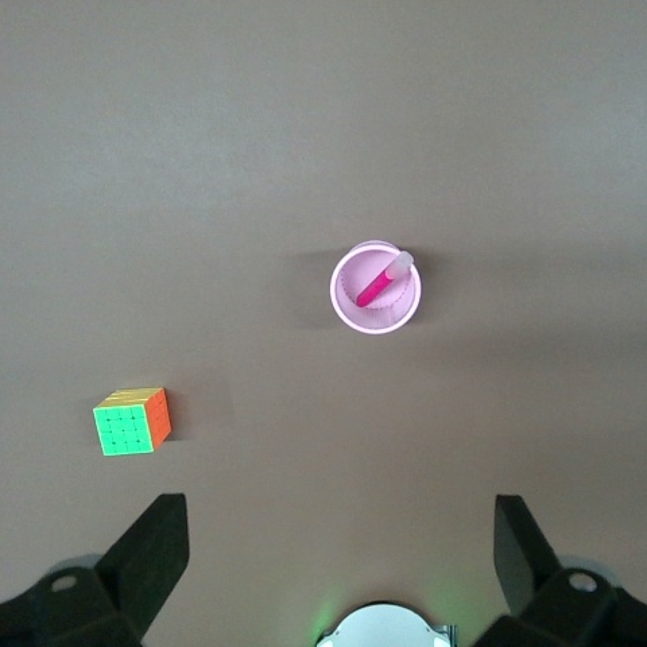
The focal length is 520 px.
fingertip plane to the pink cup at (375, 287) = 41 cm
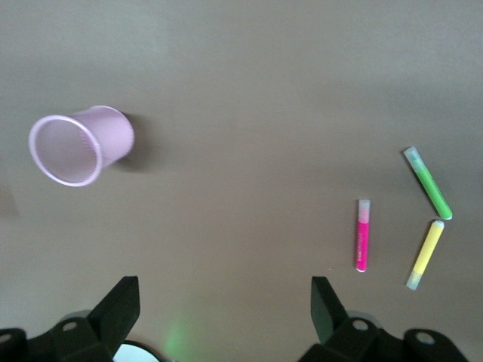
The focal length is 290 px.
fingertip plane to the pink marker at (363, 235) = 30 cm
